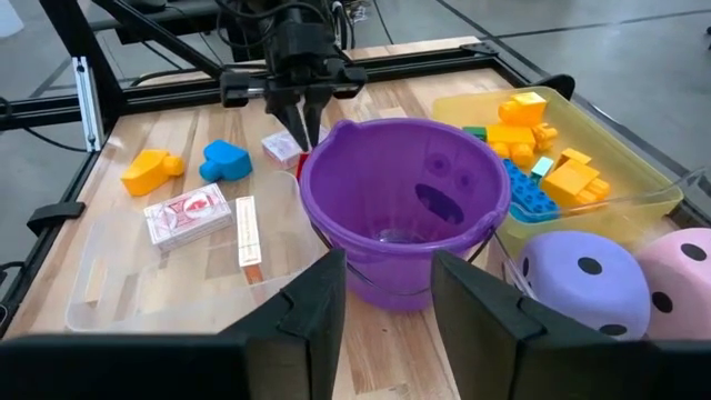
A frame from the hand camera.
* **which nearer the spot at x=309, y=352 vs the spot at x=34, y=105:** The spot at x=309, y=352
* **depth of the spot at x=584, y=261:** 11.1 inches
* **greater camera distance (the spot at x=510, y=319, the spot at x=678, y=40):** The spot at x=678, y=40
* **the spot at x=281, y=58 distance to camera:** 16.0 inches
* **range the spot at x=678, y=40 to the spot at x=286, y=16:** 154.8 inches
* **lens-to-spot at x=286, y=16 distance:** 15.6 inches
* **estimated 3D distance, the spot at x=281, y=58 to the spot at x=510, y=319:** 15.9 inches
